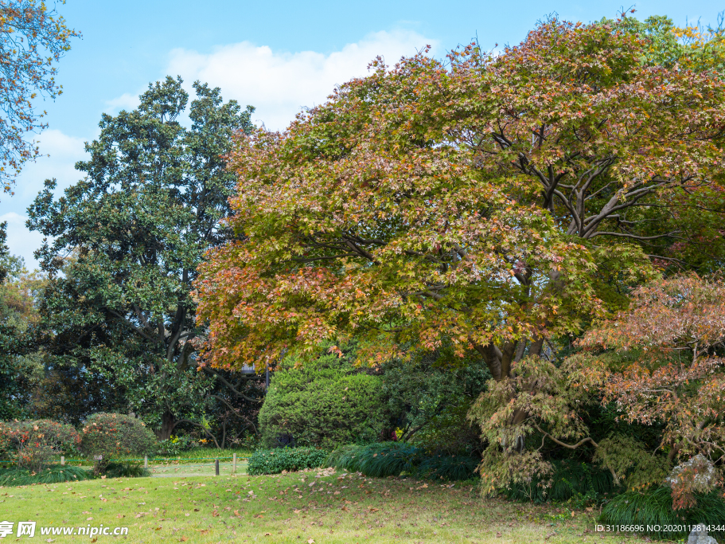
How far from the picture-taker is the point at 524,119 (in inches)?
357

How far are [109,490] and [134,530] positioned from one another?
3.99 metres

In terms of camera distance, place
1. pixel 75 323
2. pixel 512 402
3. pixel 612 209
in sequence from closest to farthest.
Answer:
pixel 512 402
pixel 612 209
pixel 75 323

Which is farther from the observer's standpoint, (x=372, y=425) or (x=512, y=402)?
(x=372, y=425)

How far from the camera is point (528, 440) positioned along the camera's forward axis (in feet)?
33.1

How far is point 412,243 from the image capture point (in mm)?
8595

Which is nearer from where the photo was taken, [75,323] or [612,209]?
[612,209]

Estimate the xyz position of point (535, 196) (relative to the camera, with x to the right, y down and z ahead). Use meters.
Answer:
(3.38, -1.47, 10.84)

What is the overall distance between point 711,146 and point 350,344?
35.7ft

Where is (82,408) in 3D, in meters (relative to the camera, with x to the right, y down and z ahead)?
(-10.76, 5.23, 21.57)

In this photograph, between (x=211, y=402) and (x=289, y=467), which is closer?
(x=289, y=467)

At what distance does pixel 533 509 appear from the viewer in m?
9.33

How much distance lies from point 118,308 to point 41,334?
2.62 meters

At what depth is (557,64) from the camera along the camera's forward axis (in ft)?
31.3

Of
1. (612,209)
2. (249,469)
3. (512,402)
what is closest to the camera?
(512,402)

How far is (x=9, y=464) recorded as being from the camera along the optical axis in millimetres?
13542

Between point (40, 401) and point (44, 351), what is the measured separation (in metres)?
2.13

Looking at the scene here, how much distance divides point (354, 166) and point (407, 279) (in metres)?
2.01

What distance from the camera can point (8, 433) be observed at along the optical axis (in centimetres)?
1300

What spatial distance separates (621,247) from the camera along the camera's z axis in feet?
31.2

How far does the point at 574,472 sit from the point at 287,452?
818cm

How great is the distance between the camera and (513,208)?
8.79 meters

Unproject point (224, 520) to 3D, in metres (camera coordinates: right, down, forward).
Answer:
(-2.21, 3.98, 8.97)
